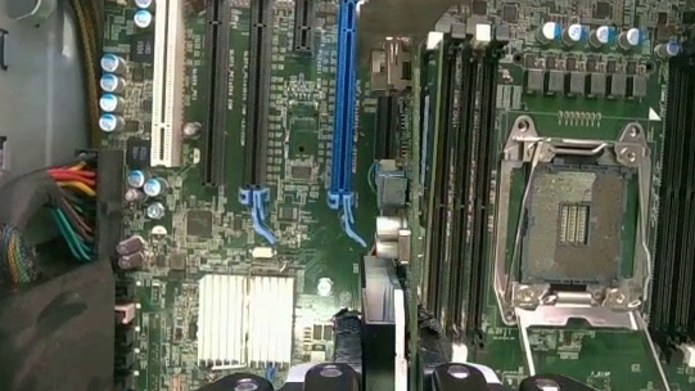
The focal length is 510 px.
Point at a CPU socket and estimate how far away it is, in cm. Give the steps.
Position in the image: (573, 219)
Edges: (569, 319), (579, 139)
Size in the image = sqrt((579 - 569)^2 + (319 - 139)^2) = 180 px
True size: about 8.7 cm
Distance from the camera = focal length * true size / size in the image = 510 * 8.7 / 180 = 24.6 cm
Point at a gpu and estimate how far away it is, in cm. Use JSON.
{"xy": [382, 311], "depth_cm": 13.7}
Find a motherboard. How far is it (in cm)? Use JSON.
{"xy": [293, 181], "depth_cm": 24.3}
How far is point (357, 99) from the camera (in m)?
0.241
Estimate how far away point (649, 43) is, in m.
0.247
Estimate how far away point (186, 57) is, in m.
0.237
